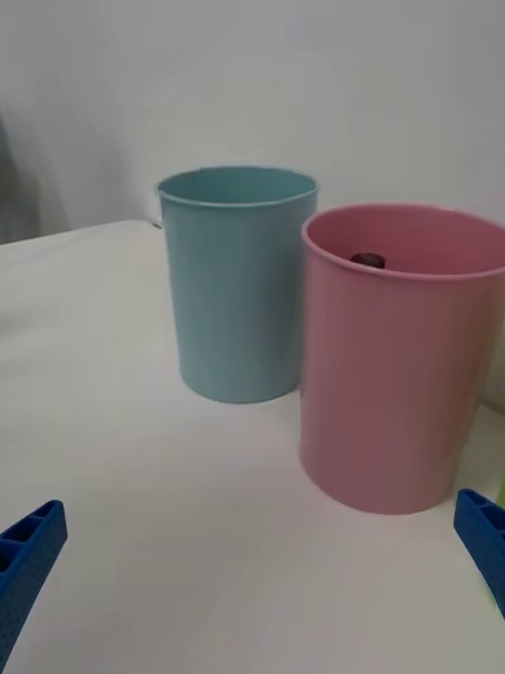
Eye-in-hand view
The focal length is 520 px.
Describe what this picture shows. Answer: A pink bin with a dark object inside and a light blue-green bin stand on a white surface against a pale wall, with two blue gripper fingers at the lower edges.
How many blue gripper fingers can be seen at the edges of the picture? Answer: There are two blue gripper fingers.
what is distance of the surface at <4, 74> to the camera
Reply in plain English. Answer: From the lens, the surface at <4, 74> is about 158.6 centimeters away.
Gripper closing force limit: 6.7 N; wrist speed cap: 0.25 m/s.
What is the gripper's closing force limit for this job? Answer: 6.7 N
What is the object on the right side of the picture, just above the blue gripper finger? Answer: A pink bin
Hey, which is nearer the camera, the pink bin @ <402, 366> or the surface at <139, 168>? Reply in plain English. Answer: Measured from the camera, the closer of the pink bin @ <402, 366> and the surface at <139, 168> is the pink bin @ <402, 366>.
